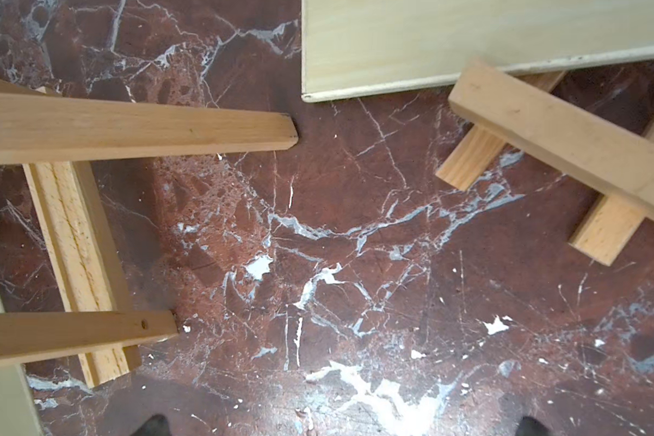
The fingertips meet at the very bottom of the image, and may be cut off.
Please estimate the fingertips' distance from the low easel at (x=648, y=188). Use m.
roughly 0.150 m
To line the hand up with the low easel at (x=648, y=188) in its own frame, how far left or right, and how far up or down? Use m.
right: 0.125 m / up: 0.033 m
